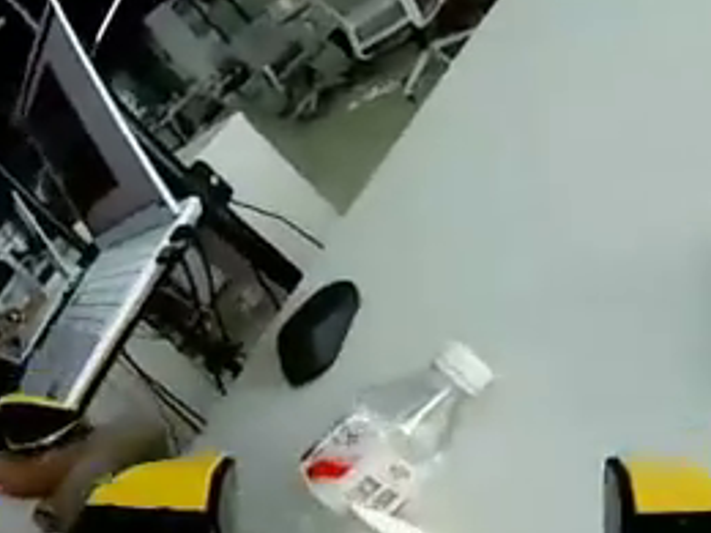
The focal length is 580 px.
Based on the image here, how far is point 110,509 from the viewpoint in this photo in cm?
8.3

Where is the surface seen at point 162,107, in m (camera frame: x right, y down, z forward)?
(-1.854, -1.460, 5.118)

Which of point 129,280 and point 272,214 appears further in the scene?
point 272,214

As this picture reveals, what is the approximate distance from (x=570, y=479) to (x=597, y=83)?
0.358 metres

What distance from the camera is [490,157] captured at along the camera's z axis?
511 millimetres

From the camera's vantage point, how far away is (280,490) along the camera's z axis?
0.401 m

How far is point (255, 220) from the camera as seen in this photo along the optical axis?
79.90 inches

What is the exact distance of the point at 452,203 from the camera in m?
0.505

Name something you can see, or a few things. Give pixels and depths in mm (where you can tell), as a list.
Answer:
- open laptop (116, 288)
- bottle (386, 435): 292 mm
- mouse (315, 329): 472 mm

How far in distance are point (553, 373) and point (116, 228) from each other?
21.23 inches

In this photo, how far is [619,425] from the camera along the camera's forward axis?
25.0cm

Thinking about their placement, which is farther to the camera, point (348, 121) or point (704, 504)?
point (348, 121)

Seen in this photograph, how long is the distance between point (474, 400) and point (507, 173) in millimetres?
221

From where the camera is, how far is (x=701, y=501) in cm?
8.1

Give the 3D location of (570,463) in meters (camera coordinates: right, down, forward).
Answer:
(0.102, 0.099, 0.257)

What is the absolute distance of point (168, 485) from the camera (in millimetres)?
93

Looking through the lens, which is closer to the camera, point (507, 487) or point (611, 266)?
point (507, 487)

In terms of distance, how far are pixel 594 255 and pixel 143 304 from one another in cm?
36.5
